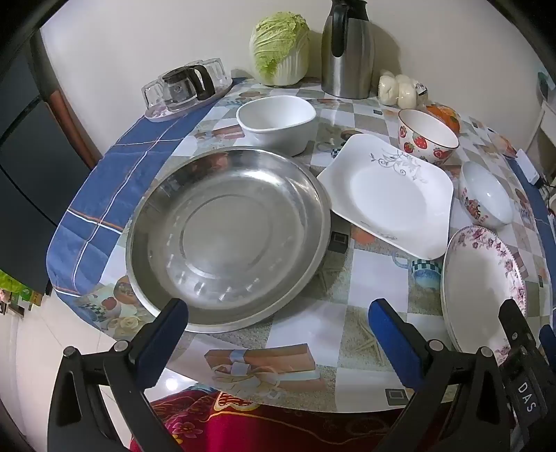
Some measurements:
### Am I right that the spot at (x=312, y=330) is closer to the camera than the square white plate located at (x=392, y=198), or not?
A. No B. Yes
B

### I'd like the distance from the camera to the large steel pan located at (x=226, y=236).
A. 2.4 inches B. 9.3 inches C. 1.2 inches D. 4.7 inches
B

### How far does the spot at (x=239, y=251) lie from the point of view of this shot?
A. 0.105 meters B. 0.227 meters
B

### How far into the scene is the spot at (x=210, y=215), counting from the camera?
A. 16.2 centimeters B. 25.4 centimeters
B

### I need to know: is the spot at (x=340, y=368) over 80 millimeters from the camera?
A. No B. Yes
B

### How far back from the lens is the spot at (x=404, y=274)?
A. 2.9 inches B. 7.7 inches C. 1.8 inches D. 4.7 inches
B

